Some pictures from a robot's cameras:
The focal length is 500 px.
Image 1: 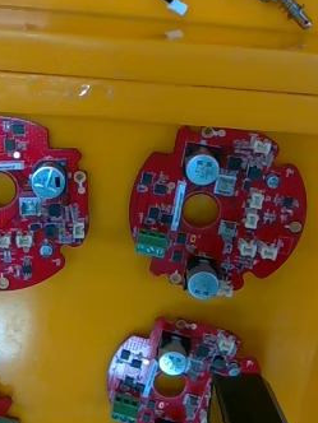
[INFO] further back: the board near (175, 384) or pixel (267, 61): board near (175, 384)
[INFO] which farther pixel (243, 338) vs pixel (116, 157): pixel (243, 338)
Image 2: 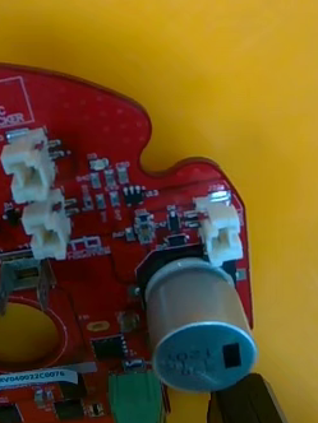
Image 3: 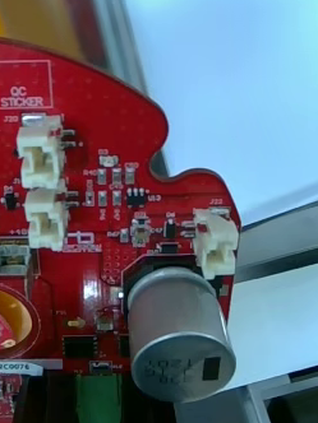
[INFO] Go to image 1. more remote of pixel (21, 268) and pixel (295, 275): pixel (295, 275)
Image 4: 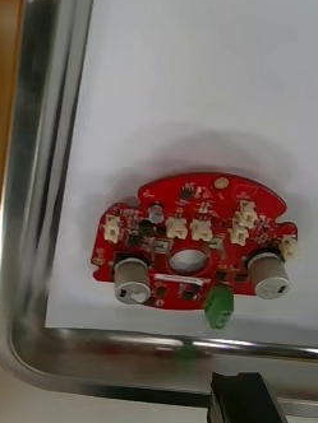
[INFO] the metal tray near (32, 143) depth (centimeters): 17.7
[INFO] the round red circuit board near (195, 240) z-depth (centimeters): 23.2
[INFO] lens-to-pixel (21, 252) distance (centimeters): 20.5
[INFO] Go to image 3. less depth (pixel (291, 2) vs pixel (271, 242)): pixel (291, 2)
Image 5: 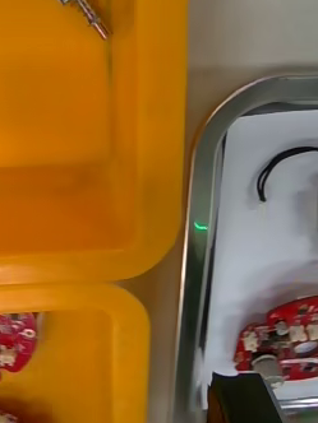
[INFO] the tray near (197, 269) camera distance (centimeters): 26.1
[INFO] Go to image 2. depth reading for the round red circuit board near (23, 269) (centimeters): 8.6
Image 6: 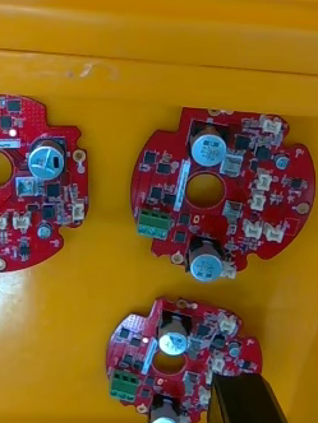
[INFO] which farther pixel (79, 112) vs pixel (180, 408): pixel (180, 408)
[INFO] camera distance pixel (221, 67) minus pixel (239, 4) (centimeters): -3.9
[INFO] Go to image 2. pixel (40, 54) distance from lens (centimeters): 8.1
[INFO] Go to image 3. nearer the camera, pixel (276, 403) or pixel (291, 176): pixel (291, 176)
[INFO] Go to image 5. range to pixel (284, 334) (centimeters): 31.5
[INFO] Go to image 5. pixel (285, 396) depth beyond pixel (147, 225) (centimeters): 17.3
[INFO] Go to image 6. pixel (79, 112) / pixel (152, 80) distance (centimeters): 7.6
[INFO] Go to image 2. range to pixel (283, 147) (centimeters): 9.3
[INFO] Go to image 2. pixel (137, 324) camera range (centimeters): 9.7
